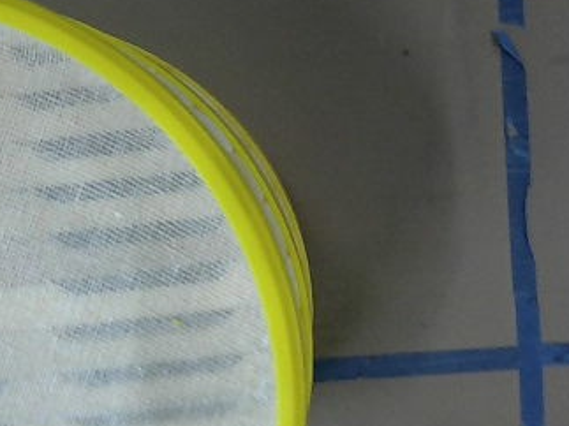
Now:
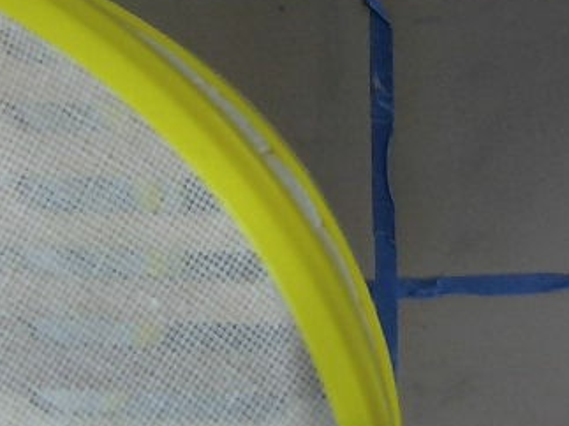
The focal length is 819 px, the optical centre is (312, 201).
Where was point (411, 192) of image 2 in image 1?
[552, 247]
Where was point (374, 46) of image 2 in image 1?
[507, 90]
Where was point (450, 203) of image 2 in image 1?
out of view
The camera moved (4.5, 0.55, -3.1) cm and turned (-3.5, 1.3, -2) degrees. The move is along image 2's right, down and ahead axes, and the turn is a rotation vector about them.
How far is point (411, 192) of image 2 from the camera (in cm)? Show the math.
In image 1: (552, 247)
Lens distortion: small
Corrected for the turn = (552, 247) rotated by (3.5, -1.3, 2) degrees = (531, 205)
Parallax in x = 531 - 411 = 120 px
Pixels from centre = 531 - 312 = 219 px
Depth = (focal length * move right - pixels from centre * move ahead) / parallax = (819 * 4.5 - 219 * (-3.1)) / 120 = (3685.5 - (-678.9)) / 120 = 4364.4 / 120 = 36.4 cm
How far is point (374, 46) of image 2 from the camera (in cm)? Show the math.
In image 1: (507, 90)
Lens distortion: small
Corrected for the turn = (507, 90) rotated by (3.5, -1.3, 2) degrees = (494, 46)
Parallax in x = 494 - 374 = 120 px
Pixels from centre = 494 - 312 = 182 px
Depth = (focal length * move right - pixels from centre * move ahead) / parallax = (819 * 4.5 - 182 * (-3.1)) / 120 = (3685.5 - (-564.2)) / 120 = 4249.7 / 120 = 35.4 cm
